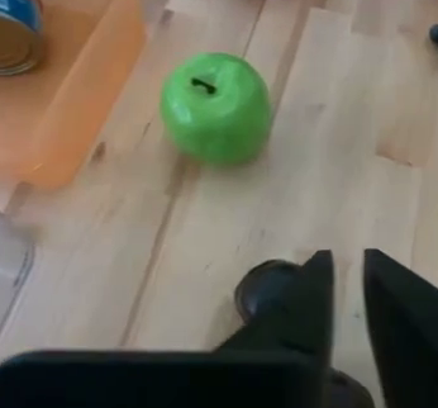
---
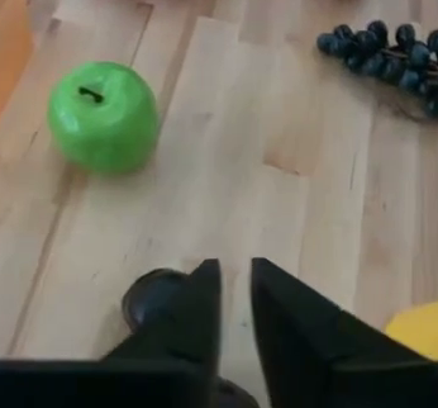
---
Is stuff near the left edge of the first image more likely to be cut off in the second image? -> yes
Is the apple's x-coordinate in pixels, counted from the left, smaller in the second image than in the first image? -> yes
